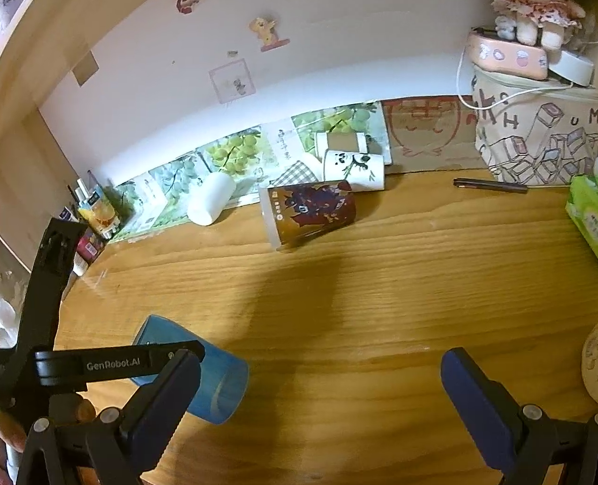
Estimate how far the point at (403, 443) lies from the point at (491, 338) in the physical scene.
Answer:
~12.5 centimetres
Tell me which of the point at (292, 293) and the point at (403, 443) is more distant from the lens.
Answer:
The point at (292, 293)
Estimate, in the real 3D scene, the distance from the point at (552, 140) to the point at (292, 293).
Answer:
~41.3 centimetres
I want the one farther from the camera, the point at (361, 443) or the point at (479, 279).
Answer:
The point at (479, 279)
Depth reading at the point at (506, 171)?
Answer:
~32.9 centimetres
